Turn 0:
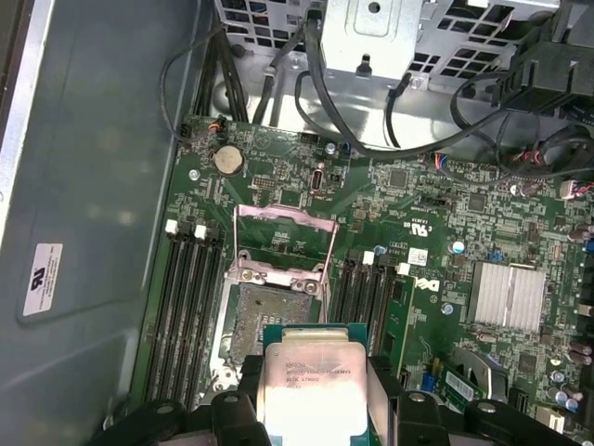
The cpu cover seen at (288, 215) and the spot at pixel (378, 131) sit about 0.095 metres from each other.
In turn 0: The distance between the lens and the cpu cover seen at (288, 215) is 0.263 metres.
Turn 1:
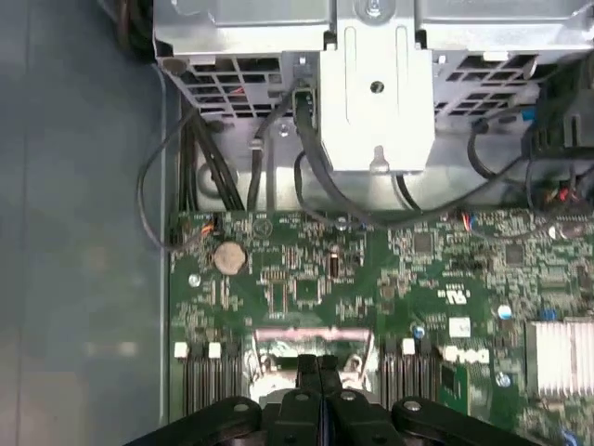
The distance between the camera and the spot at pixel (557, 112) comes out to 0.168 metres.
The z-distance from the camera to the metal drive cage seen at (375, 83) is 0.158 metres.
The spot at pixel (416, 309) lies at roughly 0.232 metres from the camera.
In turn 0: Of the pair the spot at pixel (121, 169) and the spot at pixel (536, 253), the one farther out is the spot at pixel (536, 253).
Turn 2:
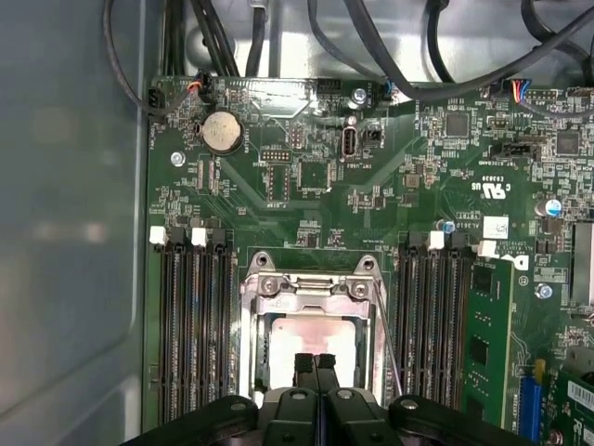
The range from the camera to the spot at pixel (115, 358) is 0.173 metres.
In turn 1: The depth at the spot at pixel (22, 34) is 0.107 metres.
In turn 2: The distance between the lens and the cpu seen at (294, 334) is 0.187 metres.
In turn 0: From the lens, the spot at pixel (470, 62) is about 0.252 metres away.
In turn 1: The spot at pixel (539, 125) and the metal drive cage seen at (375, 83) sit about 0.090 metres from each other.
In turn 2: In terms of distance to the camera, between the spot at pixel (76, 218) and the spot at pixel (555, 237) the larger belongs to the spot at pixel (555, 237).
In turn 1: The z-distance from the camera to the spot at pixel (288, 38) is 0.160 metres.
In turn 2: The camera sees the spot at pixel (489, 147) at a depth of 0.191 metres.
